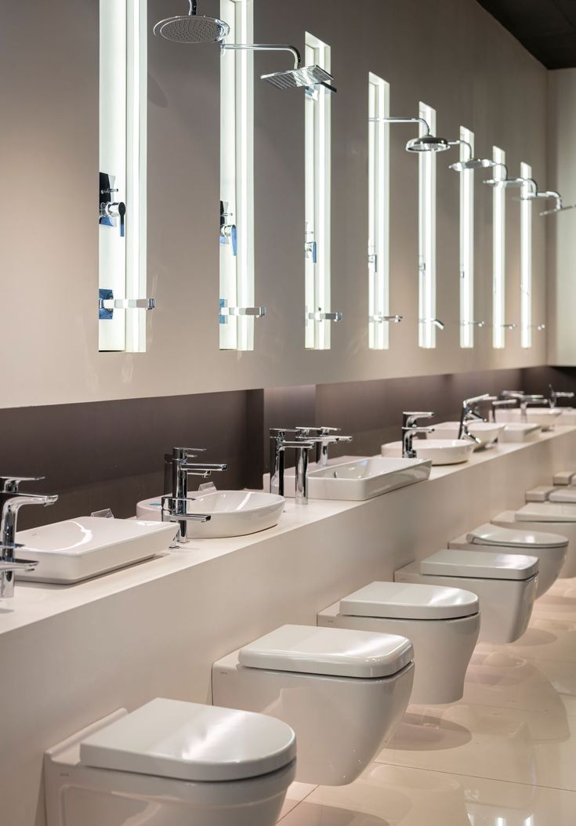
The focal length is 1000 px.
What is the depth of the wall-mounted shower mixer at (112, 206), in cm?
256.6
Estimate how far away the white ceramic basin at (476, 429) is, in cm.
481.2
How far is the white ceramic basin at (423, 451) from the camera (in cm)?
419.9
